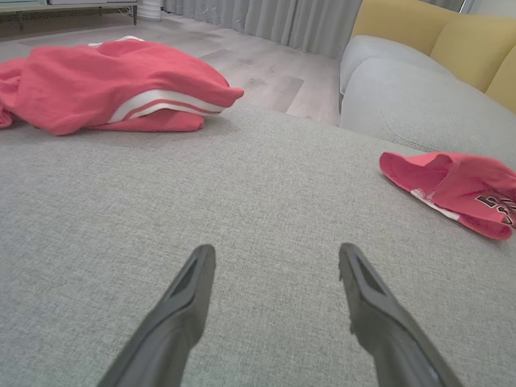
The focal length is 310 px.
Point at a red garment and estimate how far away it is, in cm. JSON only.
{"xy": [126, 85], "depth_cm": 25.7}
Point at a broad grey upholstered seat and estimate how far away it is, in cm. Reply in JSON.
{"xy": [36, 228], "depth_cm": 18.3}
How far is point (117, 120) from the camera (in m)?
0.280
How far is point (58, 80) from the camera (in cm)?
25.8
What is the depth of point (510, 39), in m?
1.364
